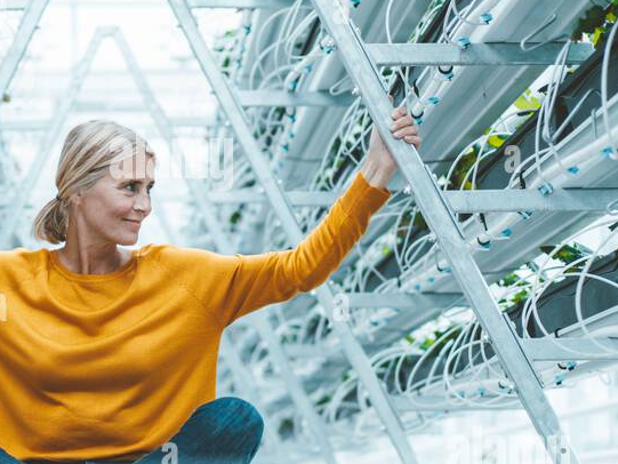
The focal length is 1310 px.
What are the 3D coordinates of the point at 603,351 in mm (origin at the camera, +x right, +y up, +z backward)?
(701, -285, -3236)

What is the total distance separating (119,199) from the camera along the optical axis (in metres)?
2.13

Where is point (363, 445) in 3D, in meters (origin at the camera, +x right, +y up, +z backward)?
(0.42, -1.68, -10.46)

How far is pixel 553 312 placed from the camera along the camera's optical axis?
3.76m

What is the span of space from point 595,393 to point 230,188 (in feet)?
9.46

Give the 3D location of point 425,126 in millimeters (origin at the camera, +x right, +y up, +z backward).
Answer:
(317, 291, -3655)

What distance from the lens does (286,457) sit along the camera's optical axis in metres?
10.7

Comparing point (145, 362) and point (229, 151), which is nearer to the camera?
point (145, 362)

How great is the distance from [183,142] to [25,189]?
1.85 metres

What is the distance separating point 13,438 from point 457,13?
1.39 meters

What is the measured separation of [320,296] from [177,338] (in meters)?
1.51

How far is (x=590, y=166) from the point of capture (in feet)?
8.98

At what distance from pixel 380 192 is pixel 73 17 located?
8484 millimetres

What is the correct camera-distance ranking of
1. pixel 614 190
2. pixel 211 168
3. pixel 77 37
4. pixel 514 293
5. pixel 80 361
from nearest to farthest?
pixel 80 361
pixel 614 190
pixel 514 293
pixel 211 168
pixel 77 37

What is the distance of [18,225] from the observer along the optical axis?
282 inches

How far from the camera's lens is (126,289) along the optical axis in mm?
2231

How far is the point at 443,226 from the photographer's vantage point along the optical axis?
2.44m

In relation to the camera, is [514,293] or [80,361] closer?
[80,361]

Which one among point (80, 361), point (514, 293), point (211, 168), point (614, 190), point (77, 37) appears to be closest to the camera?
point (80, 361)

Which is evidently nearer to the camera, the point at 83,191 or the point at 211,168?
the point at 83,191

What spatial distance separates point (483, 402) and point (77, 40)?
21.7 ft

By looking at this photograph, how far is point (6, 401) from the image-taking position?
2.18 m

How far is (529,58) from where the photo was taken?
2.87 metres
